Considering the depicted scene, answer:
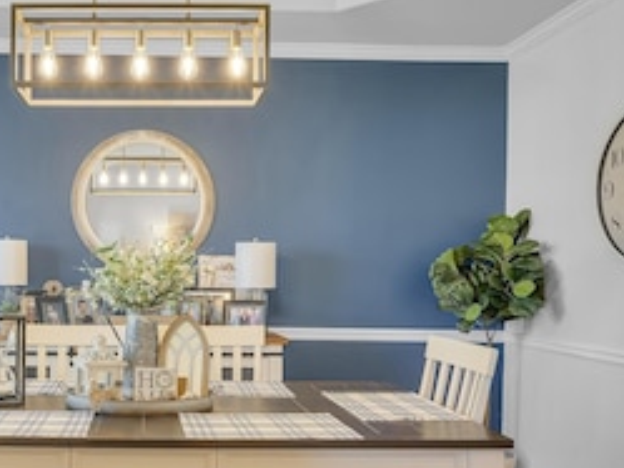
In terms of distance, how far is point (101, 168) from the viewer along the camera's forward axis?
477 cm

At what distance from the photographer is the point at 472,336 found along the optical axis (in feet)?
17.1

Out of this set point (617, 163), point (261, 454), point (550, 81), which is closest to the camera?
point (261, 454)

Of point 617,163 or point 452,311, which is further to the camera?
point 452,311

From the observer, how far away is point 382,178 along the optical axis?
5.16m

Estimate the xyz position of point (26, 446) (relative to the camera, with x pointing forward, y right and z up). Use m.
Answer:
(2.06, -0.79, -0.59)

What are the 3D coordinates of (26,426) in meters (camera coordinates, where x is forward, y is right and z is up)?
(2.18, -0.84, -0.57)

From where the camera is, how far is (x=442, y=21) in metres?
4.72

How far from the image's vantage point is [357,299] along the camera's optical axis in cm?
510

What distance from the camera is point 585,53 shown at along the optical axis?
4.51m

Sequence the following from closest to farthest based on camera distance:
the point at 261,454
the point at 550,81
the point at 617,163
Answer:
the point at 261,454 < the point at 617,163 < the point at 550,81

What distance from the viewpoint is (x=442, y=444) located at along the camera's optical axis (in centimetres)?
231

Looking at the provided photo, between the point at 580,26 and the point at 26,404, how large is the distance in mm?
3496

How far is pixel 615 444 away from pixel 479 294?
3.54 feet

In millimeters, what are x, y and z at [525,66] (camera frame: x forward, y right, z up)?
(5154, 1220, 993)

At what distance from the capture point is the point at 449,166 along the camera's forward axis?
207 inches

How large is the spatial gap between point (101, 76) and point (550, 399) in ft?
10.5

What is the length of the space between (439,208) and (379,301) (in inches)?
27.3

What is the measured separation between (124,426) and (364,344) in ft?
9.81

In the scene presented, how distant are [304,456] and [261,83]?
4.21ft

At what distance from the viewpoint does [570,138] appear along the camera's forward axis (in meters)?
4.64

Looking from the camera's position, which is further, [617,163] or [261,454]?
[617,163]
